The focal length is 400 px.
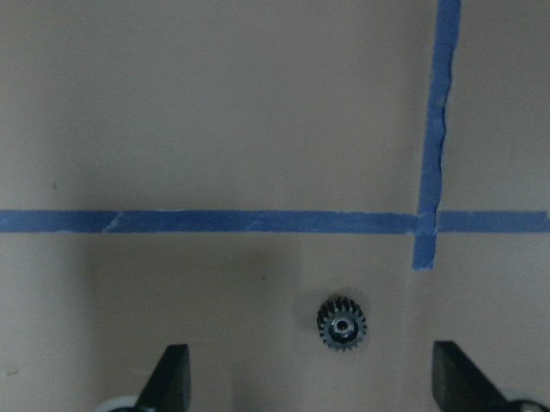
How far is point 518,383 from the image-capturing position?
19.5 cm

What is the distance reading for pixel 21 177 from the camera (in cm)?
17.2

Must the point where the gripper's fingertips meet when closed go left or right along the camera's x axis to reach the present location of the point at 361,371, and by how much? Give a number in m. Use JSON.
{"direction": "right", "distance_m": 0.028}

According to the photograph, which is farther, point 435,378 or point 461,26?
point 461,26

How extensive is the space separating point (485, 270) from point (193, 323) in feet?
0.452

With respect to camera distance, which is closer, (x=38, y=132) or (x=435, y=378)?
(x=435, y=378)

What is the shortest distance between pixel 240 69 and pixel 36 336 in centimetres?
15.4

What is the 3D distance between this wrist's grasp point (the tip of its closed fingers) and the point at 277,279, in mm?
36

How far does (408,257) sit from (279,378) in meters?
0.084

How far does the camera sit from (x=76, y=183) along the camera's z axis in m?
0.173

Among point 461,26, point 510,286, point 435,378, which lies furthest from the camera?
point 510,286

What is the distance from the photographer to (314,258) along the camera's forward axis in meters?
0.181

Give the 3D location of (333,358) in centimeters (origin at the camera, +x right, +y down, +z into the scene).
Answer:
(2.7, 7.2, 19.0)

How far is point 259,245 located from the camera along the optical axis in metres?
0.180

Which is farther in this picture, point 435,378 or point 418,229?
point 418,229

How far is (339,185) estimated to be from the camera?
17.5 cm

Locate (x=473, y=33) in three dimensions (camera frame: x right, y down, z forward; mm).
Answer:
(81, -73, 165)

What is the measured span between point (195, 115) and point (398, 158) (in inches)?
3.51

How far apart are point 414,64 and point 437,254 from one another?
0.084 m

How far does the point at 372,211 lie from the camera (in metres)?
0.178

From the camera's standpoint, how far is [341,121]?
17.0cm

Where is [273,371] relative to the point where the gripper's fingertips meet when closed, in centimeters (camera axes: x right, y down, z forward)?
(-1.4, 2.1, 3.1)

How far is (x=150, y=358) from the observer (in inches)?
7.43

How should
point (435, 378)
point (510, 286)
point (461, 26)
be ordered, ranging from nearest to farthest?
1. point (435, 378)
2. point (461, 26)
3. point (510, 286)

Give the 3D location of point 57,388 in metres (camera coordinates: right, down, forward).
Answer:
(-0.106, 0.087, 0.191)

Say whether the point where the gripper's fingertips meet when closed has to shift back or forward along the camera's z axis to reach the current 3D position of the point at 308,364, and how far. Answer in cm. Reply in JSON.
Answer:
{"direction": "forward", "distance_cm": 3.1}

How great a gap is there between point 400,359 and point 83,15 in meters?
0.206
